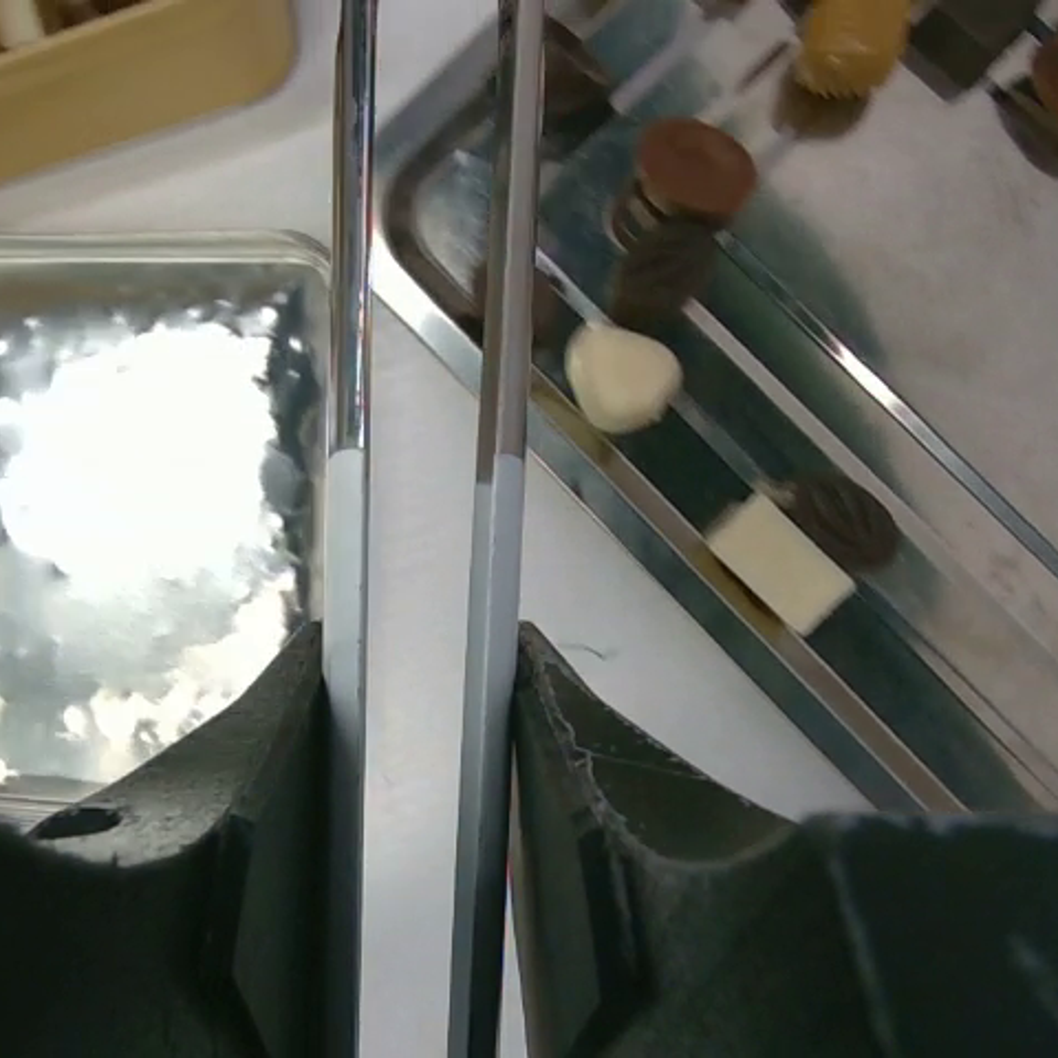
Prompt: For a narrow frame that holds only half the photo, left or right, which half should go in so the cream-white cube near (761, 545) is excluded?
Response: Left.

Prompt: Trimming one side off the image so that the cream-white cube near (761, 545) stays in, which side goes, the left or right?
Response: Left.

